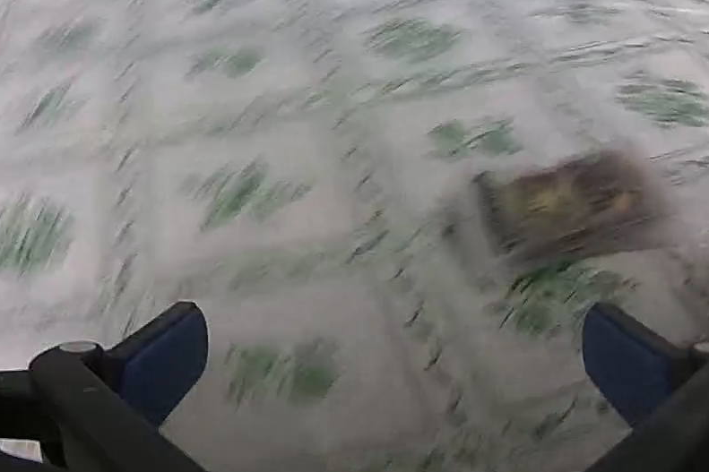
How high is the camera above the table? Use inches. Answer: about 7.4 in
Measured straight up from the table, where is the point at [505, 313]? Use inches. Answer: about 0.0 in
